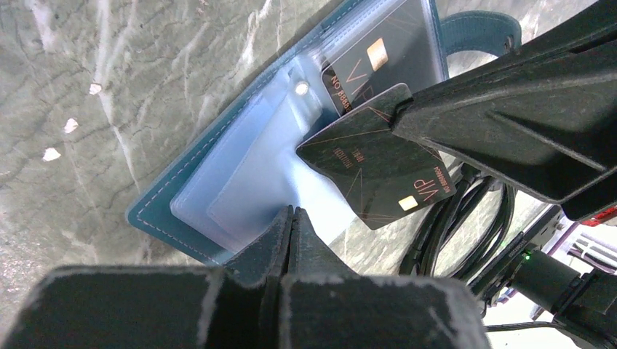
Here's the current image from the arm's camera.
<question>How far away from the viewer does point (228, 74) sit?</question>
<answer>4.5 in</answer>
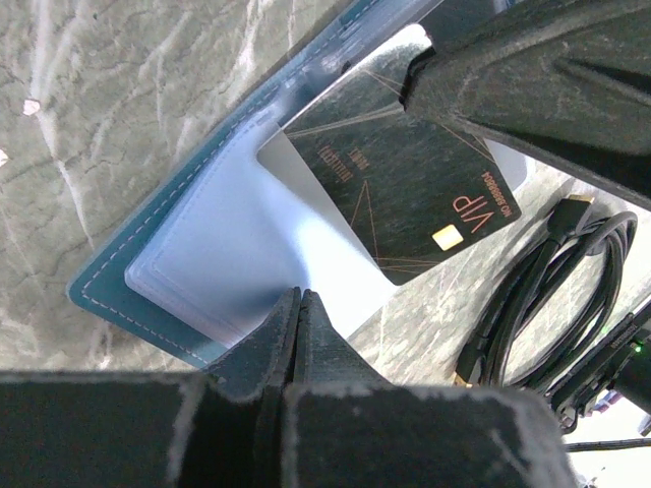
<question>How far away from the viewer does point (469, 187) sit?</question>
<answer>5.5 in</answer>
